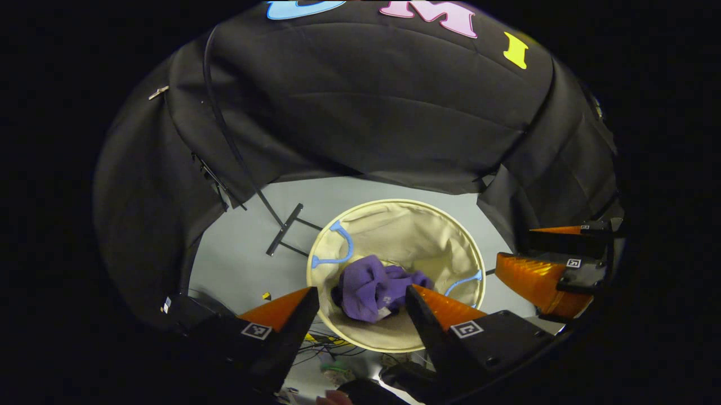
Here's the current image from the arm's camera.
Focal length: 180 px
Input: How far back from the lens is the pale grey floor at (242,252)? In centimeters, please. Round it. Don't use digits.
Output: Eighty-three centimetres.
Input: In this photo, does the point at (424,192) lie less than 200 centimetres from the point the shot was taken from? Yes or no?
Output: Yes.
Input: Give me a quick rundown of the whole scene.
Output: A fisheye view looks down at a round cream-coloured basket with light blue handles, holding some purple fabric. Orange-tipped gripper fingers with printed square markers reach in from the bottom and right. Black fabric with colourful letters hangs behind, and there are some cables near the bottom.
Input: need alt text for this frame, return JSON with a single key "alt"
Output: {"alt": "Fisheye view of orange gripper fingers above a cream basket with purple fabric inside, with black fabric behind"}
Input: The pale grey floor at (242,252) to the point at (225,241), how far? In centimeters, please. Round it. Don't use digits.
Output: Sixteen centimetres.
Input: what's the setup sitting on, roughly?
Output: A pale grey floor or flat surface
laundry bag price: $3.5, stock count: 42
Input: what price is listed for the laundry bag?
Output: $3.5
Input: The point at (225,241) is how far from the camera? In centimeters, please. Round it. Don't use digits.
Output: Eighty-four centimetres.
